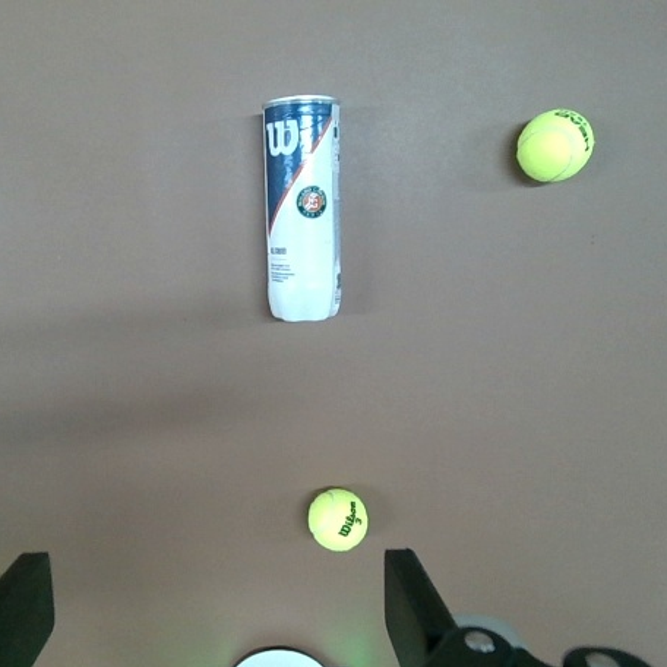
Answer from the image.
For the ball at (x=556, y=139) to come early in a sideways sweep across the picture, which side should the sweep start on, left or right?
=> right
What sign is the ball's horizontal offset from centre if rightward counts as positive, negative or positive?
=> positive
